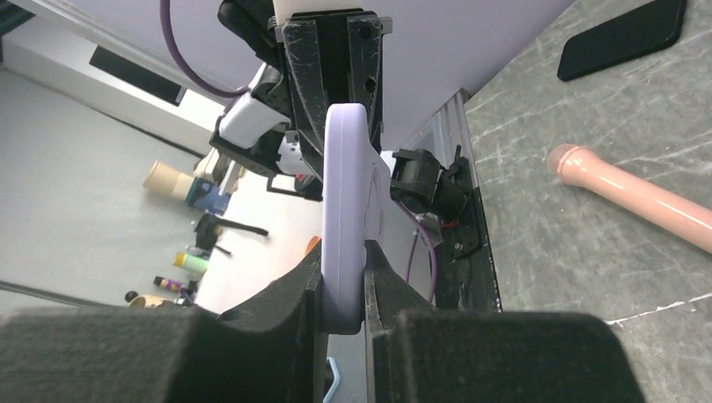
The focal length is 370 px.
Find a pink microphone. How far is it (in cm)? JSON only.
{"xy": [582, 170], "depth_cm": 41.5}
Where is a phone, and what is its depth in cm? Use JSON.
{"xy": [644, 31], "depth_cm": 45.1}
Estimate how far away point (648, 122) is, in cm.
41.3
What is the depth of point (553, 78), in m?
0.569
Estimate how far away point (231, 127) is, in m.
0.521
